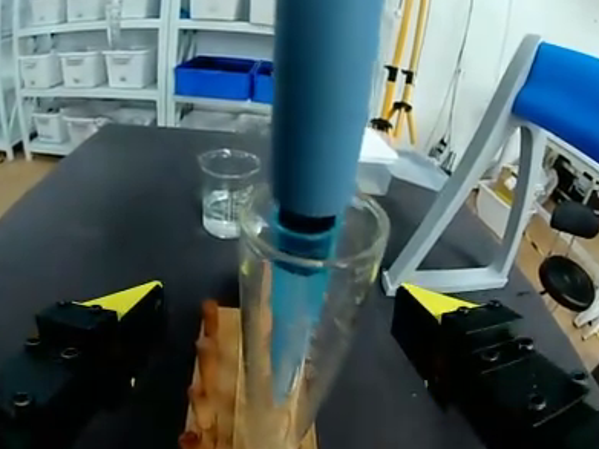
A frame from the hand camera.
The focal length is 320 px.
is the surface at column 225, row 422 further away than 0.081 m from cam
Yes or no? Yes
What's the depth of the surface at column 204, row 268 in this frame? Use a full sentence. The z-distance from the camera to the surface at column 204, row 268 is 0.3 m.
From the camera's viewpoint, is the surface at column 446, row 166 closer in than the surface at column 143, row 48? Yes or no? No
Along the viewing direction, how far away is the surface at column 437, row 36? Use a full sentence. The surface at column 437, row 36 has a depth from the camera of 1.9 m.
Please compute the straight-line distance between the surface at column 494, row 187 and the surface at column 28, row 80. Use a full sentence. The surface at column 494, row 187 and the surface at column 28, row 80 are 3.2 m apart.
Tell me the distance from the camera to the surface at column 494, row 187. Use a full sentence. The camera depth at the surface at column 494, row 187 is 1.9 m.
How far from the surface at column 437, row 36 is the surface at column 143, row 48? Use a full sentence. Taking depth into account, the surface at column 143, row 48 and the surface at column 437, row 36 are 2.1 m apart.
